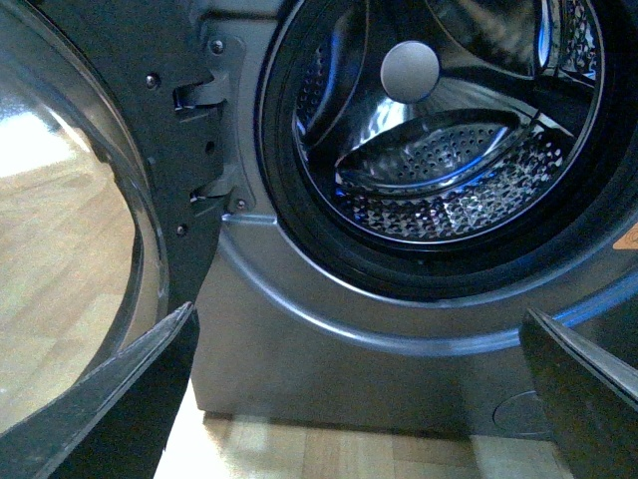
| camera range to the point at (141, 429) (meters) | 0.075 |
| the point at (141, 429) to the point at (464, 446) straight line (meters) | 0.672 |
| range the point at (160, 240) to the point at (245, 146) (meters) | 0.166 |
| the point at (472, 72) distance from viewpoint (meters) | 0.728 |
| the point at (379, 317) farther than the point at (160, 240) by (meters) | 0.248 |
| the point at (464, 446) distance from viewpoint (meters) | 0.624 |
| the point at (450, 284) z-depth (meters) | 0.487 |
